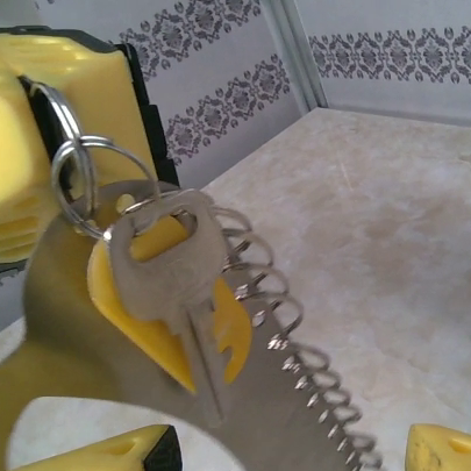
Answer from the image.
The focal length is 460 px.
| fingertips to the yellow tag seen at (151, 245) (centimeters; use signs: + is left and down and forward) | 2.4, -4.3, 0.2 |
